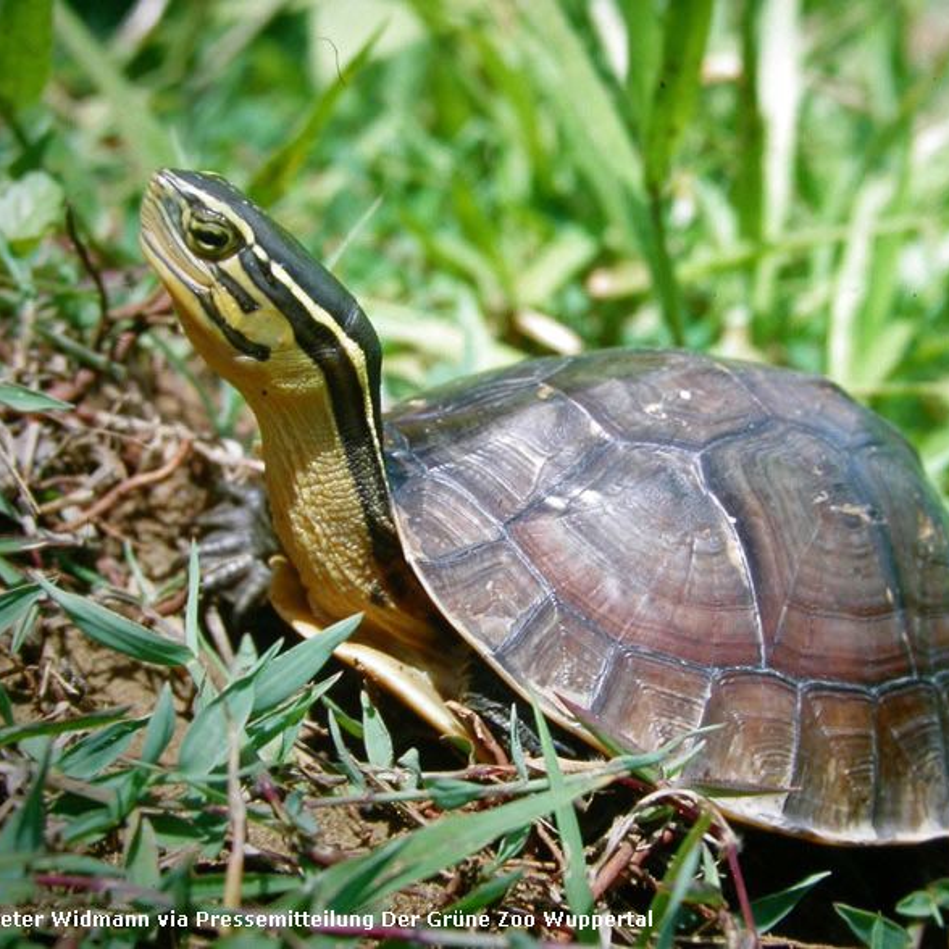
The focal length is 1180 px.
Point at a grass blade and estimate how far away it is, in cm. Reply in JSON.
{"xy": [117, 630], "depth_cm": 21.5}
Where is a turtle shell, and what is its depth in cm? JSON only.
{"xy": [725, 583], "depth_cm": 25.1}
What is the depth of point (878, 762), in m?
0.256
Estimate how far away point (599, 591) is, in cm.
24.6
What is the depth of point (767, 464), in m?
0.263
